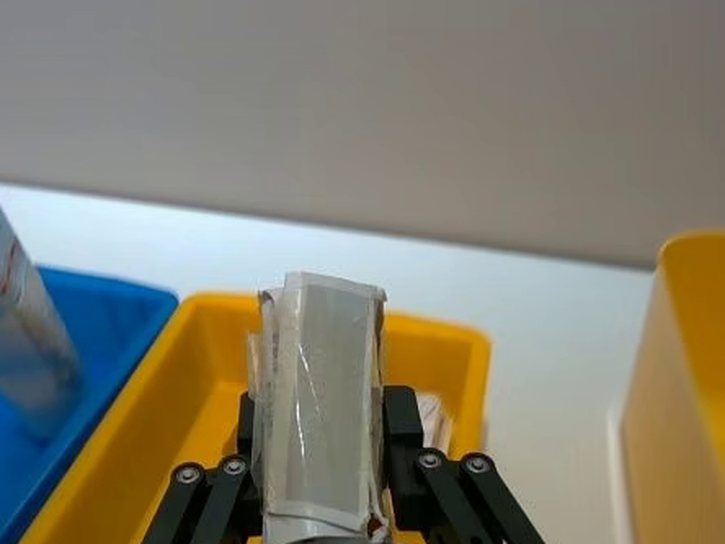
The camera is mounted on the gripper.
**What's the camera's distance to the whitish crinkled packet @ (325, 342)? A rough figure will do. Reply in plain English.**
From the viewpoint of this photo, the whitish crinkled packet @ (325, 342) is 15 cm away.

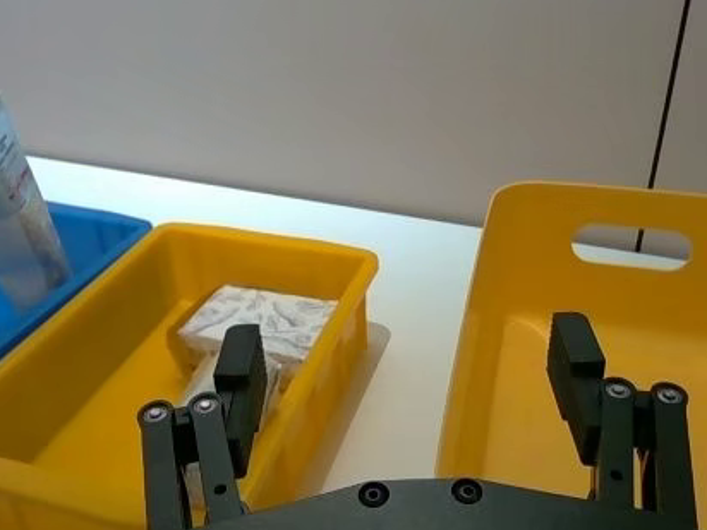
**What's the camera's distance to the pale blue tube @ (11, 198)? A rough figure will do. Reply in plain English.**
From the viewpoint of this photo, the pale blue tube @ (11, 198) is 44 cm away.

